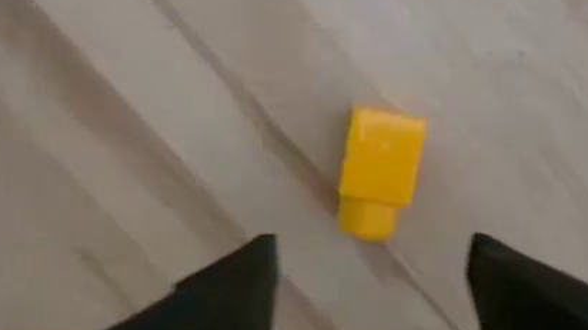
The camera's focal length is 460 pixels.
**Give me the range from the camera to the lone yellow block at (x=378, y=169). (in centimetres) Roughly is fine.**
20 centimetres.

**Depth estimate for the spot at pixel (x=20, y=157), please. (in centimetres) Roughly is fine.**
25 centimetres.

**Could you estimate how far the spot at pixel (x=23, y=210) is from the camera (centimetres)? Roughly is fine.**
25 centimetres.

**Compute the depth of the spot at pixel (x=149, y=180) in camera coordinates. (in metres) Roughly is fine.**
0.24 metres.

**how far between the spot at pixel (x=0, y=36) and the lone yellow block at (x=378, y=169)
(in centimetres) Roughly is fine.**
19 centimetres.

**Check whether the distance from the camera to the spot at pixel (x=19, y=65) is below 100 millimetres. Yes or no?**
No.

